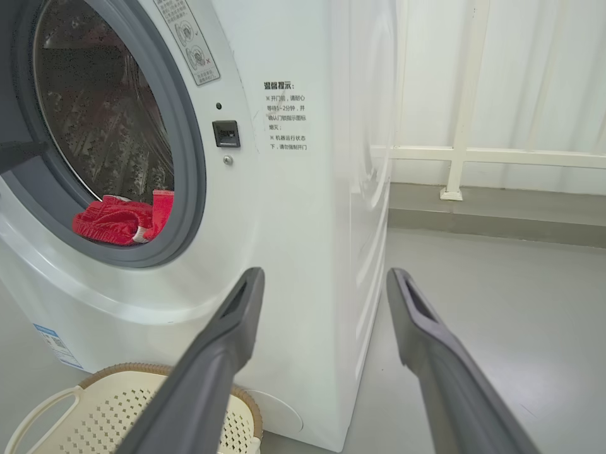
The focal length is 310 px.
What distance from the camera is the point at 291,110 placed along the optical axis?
0.213m

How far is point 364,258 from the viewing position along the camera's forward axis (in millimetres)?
400

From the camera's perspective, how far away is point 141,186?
2.059ft

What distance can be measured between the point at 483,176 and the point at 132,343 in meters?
1.088

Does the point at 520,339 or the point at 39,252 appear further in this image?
the point at 520,339

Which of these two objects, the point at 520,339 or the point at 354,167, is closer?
the point at 354,167

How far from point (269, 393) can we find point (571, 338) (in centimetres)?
61.6

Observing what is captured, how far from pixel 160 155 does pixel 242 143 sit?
52.5 centimetres

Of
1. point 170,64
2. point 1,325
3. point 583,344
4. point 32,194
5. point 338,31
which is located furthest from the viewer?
point 1,325

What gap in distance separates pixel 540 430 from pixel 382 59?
1.910 feet

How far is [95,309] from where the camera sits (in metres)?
0.443

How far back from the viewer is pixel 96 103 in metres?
0.554

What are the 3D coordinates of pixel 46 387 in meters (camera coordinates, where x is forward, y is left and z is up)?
(0.594, 0.500, -0.313)

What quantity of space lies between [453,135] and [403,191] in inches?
9.32

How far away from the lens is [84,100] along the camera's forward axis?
518 mm

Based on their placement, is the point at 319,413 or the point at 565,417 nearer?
the point at 319,413

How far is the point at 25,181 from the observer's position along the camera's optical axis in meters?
0.399

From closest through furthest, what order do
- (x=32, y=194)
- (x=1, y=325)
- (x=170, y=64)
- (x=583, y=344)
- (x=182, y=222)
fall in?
(x=170, y=64)
(x=182, y=222)
(x=32, y=194)
(x=583, y=344)
(x=1, y=325)

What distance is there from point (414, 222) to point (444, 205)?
4.15 inches

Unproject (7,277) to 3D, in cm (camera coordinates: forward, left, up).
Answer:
(49.5, 47.9, -8.1)

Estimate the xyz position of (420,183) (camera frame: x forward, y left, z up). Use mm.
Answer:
(1070, -409, 154)

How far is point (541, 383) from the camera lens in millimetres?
513

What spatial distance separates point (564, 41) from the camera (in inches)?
30.43
